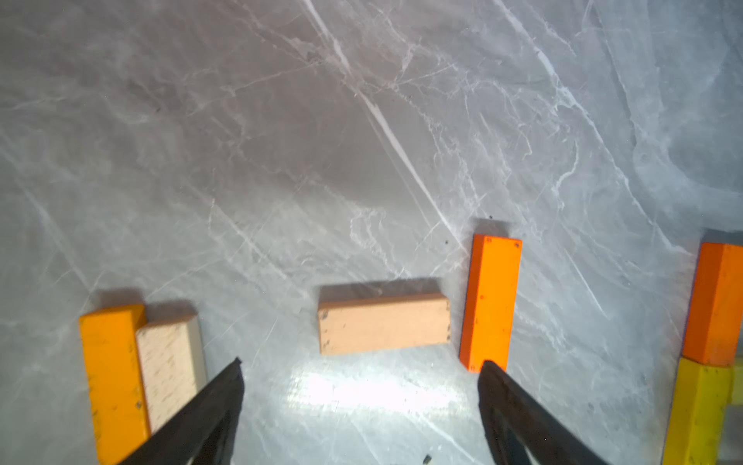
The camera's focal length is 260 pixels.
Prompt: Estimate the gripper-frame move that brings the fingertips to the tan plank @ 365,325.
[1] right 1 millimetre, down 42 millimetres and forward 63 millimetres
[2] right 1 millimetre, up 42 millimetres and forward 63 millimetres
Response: 1

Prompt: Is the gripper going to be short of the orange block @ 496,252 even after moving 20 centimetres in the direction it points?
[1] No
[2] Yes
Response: 1

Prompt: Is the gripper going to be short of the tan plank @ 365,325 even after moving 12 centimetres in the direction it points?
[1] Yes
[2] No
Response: 2

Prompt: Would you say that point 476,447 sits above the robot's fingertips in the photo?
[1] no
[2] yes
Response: 1

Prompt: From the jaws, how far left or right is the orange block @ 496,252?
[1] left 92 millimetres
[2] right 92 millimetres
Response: 2

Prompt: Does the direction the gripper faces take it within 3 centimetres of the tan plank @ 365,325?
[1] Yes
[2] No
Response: 2

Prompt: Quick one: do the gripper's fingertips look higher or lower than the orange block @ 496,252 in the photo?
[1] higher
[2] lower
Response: 2

